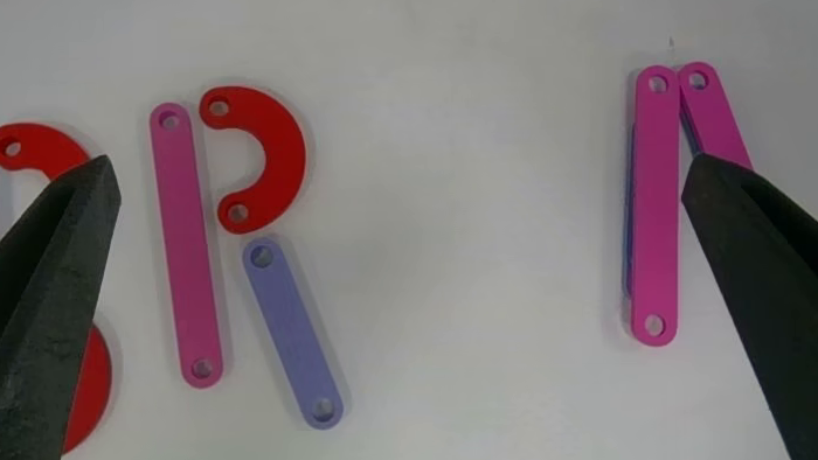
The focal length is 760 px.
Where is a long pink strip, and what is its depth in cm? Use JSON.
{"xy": [656, 97], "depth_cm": 35.1}
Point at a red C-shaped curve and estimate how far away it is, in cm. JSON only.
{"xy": [241, 109], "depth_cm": 35.1}
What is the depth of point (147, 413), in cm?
32.4
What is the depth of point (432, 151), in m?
0.353
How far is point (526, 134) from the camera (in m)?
0.356
